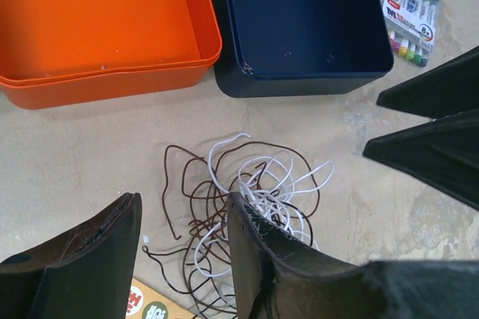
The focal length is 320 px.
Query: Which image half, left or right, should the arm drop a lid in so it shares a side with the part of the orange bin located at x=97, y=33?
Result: left
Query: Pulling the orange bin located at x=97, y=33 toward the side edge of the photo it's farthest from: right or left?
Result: right
